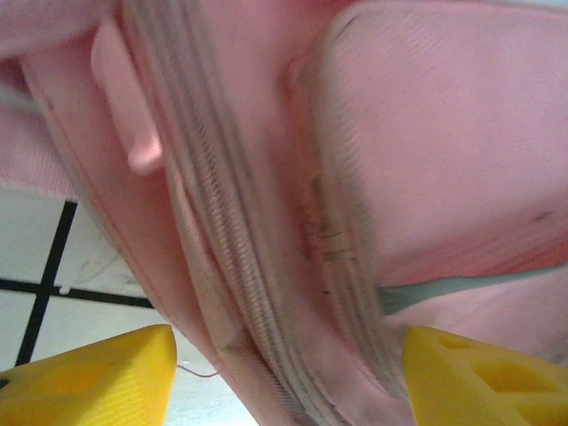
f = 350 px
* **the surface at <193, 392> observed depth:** 5.6 inches
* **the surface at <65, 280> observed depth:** 4.8 inches
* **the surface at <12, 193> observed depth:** 4.5 inches
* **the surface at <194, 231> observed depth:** 3.6 inches
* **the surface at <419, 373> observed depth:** 3.3 inches
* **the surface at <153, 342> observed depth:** 3.2 inches
